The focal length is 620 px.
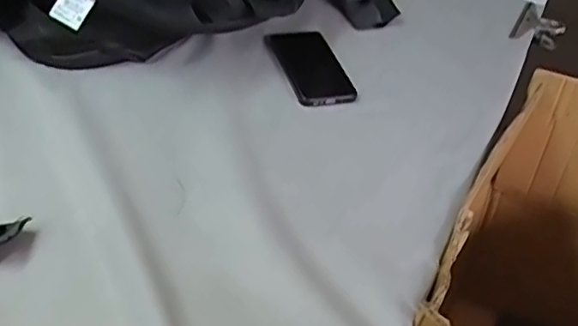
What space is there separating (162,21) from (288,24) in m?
0.20

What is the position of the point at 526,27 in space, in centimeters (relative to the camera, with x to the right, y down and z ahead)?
(34.2, -19.5, 88.8)

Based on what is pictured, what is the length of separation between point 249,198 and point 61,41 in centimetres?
34.1

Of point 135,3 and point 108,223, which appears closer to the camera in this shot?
point 108,223

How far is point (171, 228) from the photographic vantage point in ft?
1.90

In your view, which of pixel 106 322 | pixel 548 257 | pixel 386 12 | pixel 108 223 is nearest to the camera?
pixel 106 322

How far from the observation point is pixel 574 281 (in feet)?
3.36

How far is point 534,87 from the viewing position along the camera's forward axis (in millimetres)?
800

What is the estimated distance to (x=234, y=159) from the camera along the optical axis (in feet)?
2.15

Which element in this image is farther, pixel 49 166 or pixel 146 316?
pixel 49 166

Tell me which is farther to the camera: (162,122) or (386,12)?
(386,12)

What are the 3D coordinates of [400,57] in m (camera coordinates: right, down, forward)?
(0.209, -0.197, 1.160)

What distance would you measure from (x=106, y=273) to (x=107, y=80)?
1.004 ft

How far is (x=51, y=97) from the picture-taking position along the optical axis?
2.341 ft

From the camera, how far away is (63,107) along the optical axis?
2.288 feet

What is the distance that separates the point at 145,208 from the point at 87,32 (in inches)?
10.92

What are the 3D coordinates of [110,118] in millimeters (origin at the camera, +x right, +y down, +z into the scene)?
(-201, -50, 694)

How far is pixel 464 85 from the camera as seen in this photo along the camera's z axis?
3.386ft

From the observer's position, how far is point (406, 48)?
1.14 metres

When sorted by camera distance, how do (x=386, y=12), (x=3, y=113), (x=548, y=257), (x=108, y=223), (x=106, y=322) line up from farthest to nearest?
(x=548, y=257), (x=386, y=12), (x=3, y=113), (x=108, y=223), (x=106, y=322)

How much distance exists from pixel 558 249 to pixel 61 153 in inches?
29.80

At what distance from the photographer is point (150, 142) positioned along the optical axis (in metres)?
0.67

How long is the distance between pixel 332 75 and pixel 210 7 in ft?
0.59
